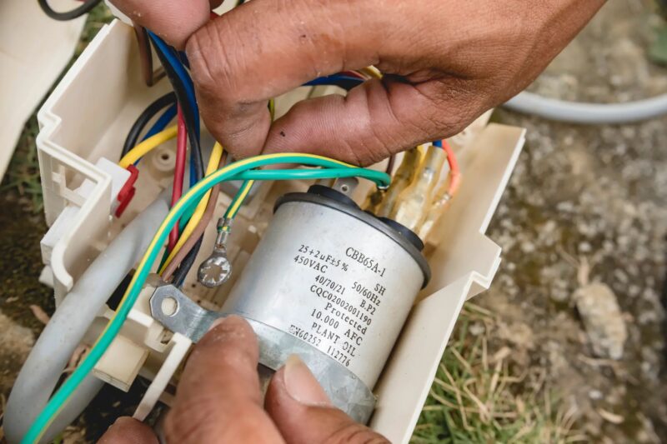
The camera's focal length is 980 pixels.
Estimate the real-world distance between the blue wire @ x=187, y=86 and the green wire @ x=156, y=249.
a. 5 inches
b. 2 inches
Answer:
b
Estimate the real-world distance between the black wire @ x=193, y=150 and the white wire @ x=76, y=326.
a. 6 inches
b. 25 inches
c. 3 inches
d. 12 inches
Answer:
c
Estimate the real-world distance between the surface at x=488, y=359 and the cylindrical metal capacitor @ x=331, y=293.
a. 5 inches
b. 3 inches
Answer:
a
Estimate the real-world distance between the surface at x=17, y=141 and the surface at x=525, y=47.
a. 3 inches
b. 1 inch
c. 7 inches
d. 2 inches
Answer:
c
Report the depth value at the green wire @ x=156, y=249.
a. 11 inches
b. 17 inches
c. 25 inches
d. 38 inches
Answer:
a
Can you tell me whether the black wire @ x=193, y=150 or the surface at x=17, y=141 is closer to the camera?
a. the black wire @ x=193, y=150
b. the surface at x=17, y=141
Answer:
a
